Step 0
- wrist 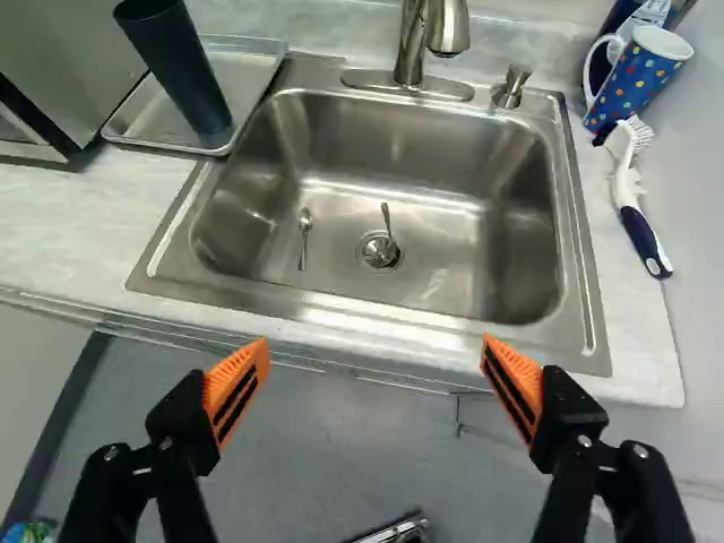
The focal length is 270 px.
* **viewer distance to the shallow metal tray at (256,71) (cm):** 54.2
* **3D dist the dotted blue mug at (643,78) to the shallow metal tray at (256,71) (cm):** 67.4
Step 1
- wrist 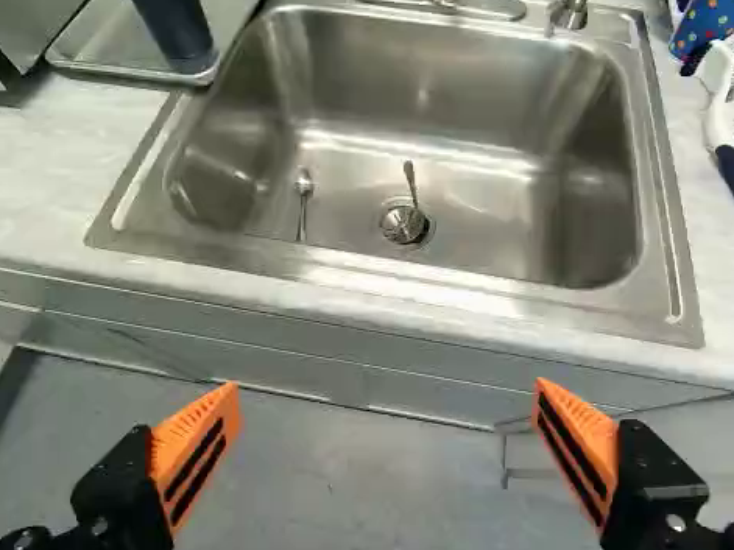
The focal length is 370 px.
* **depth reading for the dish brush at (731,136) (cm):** 43.8
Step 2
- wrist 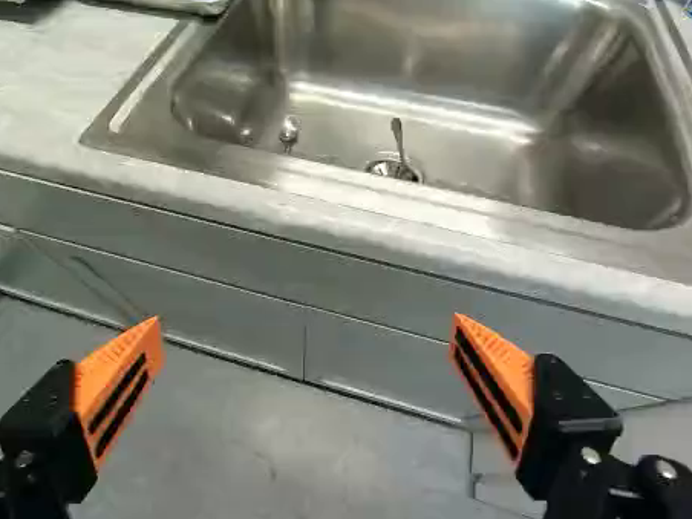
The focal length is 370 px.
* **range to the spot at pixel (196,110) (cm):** 41.9
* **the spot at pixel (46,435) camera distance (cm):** 9.9
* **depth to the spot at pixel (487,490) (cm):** 98.2
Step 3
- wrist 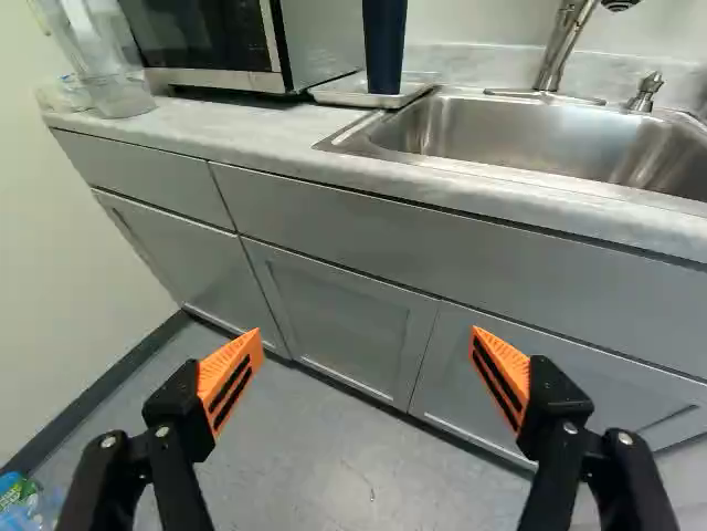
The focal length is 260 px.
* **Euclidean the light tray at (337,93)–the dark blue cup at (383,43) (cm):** 12.7
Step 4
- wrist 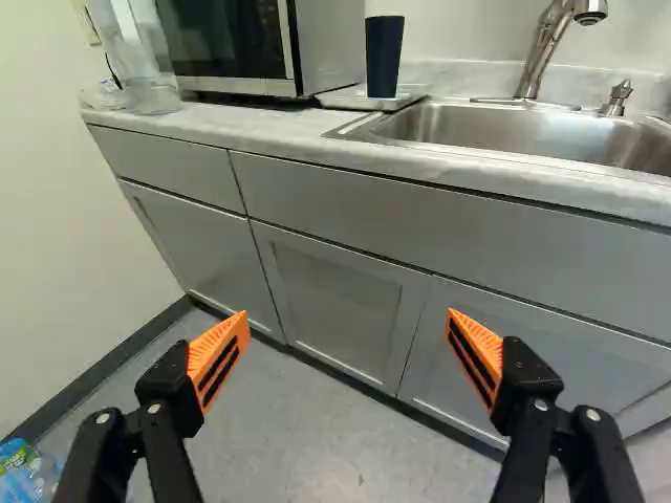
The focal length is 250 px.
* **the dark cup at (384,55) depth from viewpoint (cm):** 56.4
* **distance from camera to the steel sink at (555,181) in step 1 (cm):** 65.6
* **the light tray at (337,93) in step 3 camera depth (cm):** 56.8
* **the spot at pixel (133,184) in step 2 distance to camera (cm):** 31.9
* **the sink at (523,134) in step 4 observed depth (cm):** 64.6
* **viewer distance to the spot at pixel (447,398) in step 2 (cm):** 81.3
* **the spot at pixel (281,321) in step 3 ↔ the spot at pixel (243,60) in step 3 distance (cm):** 63.7
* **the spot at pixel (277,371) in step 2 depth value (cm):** 101.6
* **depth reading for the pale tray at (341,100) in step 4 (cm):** 62.1
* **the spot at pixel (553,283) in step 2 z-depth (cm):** 31.9
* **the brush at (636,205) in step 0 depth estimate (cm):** 40.5
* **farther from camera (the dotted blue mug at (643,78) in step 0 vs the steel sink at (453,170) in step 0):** steel sink
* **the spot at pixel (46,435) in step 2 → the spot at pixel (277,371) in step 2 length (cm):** 95.9
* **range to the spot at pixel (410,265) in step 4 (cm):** 48.6
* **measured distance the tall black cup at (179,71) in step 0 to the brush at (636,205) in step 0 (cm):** 70.4
